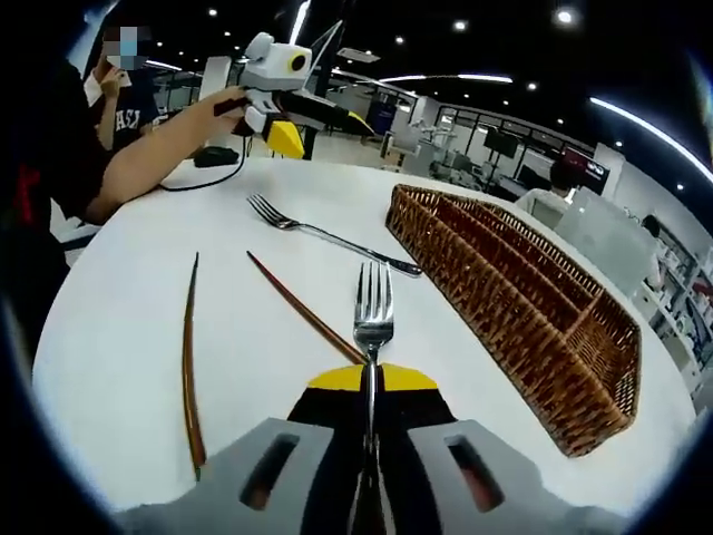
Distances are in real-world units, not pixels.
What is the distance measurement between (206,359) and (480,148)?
5.877 m

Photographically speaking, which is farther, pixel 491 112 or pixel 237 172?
pixel 491 112

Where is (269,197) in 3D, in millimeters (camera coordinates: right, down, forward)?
(-135, -82, 290)

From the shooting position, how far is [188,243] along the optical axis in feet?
0.566

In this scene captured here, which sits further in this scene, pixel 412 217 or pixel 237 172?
pixel 237 172

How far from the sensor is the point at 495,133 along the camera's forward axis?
3212mm

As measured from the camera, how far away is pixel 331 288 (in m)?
0.180

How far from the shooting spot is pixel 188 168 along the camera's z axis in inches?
13.16

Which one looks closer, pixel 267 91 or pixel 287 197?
pixel 267 91

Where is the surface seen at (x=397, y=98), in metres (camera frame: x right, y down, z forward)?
(0.701, -4.088, 4.989)

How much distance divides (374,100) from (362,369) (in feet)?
20.258

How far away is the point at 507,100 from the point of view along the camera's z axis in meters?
3.859

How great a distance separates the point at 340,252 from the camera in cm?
22.4

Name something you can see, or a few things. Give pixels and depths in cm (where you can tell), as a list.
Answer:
- white counter [145, 334]
- brown wicker tray [524, 301]: 13.3 cm

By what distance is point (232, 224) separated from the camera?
21.7cm

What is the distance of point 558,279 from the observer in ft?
0.757

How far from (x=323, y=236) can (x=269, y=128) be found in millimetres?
124

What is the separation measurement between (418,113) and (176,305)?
6294mm
